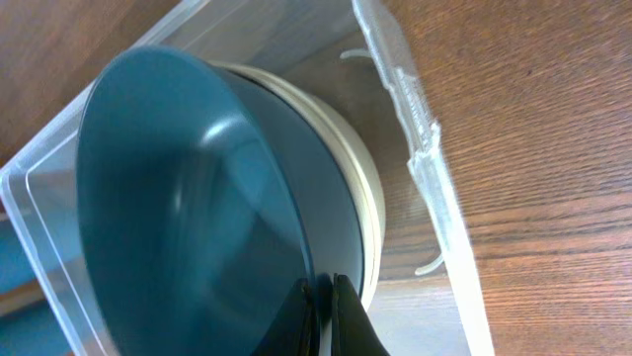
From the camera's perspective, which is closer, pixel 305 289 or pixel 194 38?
pixel 305 289

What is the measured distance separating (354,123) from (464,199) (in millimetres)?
79

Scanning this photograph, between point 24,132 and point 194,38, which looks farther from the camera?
point 24,132

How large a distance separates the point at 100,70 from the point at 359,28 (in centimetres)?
27.9

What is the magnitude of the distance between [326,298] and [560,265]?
0.15 m

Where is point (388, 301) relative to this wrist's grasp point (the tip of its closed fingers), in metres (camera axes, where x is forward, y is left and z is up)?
(0.127, -0.053, -0.051)

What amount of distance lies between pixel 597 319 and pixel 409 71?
0.544 ft

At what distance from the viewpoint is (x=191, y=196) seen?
8.14 inches

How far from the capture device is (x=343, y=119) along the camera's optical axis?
199 mm

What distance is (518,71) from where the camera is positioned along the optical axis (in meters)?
0.16

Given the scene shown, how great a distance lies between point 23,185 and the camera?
25.6 centimetres

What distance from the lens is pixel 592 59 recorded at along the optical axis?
143 mm

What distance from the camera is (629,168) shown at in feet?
0.48

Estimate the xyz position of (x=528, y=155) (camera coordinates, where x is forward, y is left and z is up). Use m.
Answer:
(0.164, -0.111, 0.011)

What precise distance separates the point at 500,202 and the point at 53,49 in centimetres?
45.8

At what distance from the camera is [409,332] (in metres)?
0.22

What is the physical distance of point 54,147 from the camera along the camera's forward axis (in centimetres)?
22.3

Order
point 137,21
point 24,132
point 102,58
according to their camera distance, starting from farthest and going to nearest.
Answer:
point 24,132 > point 102,58 > point 137,21

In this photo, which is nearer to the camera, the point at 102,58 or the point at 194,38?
the point at 194,38

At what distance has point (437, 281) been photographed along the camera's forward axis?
203 millimetres

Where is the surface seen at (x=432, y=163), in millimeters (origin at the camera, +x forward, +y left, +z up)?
(96, -36, 4)

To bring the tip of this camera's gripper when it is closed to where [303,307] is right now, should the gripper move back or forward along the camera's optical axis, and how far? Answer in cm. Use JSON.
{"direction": "back", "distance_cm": 2.1}

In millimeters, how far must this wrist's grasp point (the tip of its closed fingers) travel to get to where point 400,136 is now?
124

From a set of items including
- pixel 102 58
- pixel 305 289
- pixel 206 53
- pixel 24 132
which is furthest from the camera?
pixel 24 132

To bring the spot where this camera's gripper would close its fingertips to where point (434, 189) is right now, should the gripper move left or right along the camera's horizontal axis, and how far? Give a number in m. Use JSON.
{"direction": "right", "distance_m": 0.038}

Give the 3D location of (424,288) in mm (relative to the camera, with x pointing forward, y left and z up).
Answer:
(208, -72, -72)

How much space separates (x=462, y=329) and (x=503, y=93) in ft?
0.48
